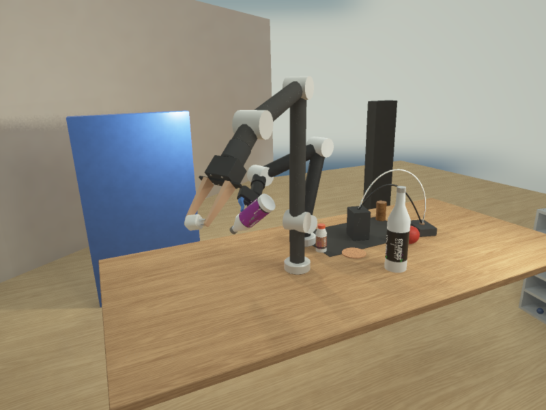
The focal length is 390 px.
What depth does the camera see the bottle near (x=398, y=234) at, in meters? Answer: 1.32 m
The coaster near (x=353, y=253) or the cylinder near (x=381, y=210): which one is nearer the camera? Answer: the coaster
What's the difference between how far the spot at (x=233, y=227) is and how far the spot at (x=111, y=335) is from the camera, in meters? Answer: 0.38 m
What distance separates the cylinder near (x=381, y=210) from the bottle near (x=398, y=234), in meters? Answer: 0.54 m
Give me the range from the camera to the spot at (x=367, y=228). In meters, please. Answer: 1.63 m
